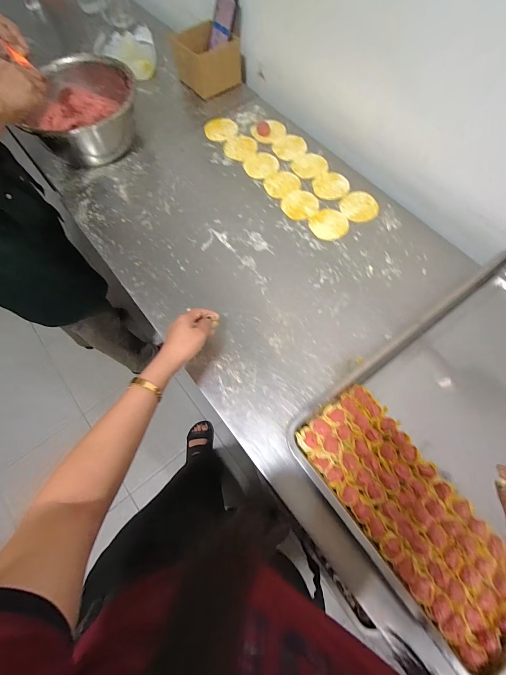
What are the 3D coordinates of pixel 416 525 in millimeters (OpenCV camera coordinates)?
(235, 270, 449)

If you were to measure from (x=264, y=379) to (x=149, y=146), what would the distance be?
2.218 feet

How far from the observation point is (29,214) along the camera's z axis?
0.69 m

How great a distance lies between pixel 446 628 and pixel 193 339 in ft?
1.66

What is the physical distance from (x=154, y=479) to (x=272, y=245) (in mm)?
1020

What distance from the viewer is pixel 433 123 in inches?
25.81

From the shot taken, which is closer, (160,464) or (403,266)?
(403,266)

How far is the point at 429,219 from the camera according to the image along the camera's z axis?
0.74m

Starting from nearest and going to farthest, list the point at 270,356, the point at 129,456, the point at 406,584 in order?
the point at 129,456
the point at 406,584
the point at 270,356

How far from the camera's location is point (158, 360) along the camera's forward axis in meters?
0.44

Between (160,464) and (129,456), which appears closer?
(129,456)

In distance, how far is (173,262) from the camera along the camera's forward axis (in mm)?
660

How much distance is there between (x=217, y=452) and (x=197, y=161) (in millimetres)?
983

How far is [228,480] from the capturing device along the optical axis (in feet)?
3.92

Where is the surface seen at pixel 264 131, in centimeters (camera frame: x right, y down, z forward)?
(3.0, -53.0, 80.5)

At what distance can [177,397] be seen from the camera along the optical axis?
126.1 cm

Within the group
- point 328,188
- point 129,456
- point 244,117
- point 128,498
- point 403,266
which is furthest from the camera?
point 128,498

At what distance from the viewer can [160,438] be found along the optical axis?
4.135 ft

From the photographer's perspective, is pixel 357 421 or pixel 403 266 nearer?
pixel 357 421

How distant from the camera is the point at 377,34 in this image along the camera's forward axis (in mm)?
651

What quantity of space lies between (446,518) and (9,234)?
0.94 meters

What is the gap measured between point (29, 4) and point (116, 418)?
1.46 metres

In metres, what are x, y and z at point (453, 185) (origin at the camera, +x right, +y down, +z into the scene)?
(0.431, -0.325, 0.670)
